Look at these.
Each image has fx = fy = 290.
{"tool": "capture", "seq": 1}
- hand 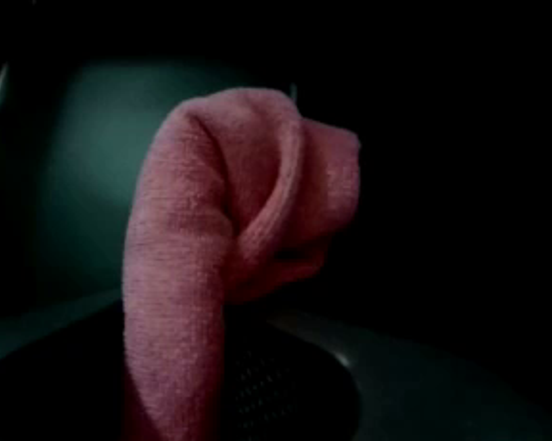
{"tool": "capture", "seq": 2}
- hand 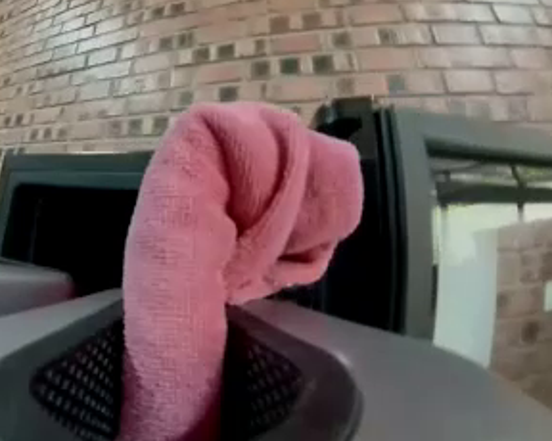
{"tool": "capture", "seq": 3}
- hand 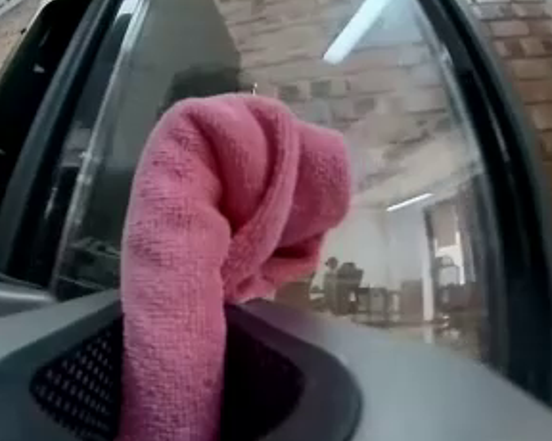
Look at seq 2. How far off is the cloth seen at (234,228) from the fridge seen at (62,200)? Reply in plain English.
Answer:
26.7 centimeters
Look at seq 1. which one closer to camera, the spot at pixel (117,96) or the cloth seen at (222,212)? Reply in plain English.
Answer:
Pretty sure it's the cloth seen at (222,212).
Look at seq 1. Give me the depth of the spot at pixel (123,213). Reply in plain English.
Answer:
It's roughly 18.5 centimeters from the lens.
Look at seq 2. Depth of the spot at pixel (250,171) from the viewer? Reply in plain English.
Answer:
8.2 centimeters.
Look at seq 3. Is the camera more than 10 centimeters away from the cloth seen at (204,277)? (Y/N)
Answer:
N.
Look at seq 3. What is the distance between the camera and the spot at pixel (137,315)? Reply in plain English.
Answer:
Roughly 7.5 centimeters from the viewpoint.
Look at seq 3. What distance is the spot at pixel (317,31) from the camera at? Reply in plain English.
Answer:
The depth is 23.5 centimeters.
